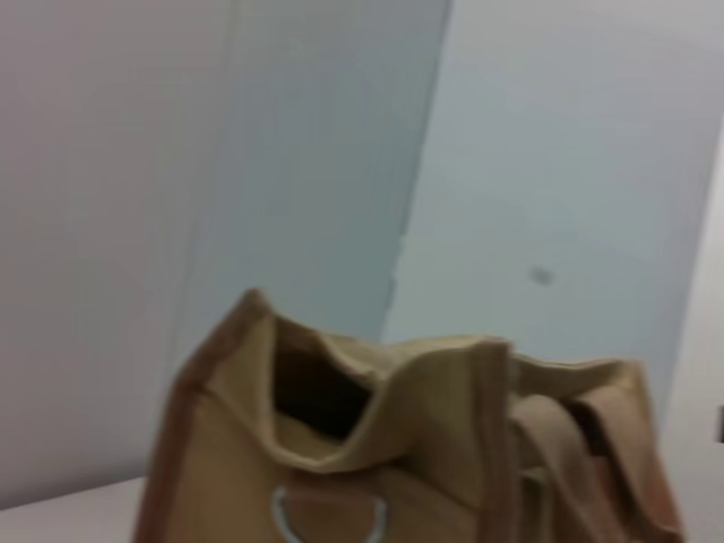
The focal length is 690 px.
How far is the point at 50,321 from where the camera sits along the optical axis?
1.655ft

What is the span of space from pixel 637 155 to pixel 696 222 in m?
0.124

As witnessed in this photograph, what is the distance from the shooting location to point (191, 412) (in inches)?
9.94

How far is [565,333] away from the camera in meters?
0.941

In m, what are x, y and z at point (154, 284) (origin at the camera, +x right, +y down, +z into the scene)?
(-0.169, 0.008, 0.584)

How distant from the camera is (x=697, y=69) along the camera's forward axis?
0.863 meters

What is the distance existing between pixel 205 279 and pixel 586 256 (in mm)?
529

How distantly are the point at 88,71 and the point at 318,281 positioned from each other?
36.4 centimetres

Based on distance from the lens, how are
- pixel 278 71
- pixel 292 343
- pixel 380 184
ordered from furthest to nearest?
pixel 380 184
pixel 278 71
pixel 292 343

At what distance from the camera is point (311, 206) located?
2.460 feet

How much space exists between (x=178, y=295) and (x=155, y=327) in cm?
3.4

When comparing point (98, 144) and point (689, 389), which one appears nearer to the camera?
point (98, 144)

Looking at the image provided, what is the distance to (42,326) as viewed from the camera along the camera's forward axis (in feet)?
1.639

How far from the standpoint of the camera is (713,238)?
0.970 meters

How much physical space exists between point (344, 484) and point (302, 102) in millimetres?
537

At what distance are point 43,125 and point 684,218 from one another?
78.1cm

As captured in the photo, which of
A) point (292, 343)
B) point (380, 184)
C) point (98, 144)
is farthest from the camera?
point (380, 184)

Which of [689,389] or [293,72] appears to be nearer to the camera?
[293,72]

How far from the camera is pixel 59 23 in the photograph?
46.2 centimetres

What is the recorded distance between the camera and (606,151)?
889 millimetres

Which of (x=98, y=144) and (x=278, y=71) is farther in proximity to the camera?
(x=278, y=71)

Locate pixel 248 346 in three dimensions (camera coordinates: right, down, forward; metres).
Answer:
(-0.037, 0.026, 0.243)

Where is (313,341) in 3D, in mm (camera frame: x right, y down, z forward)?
(-15, 25, 259)
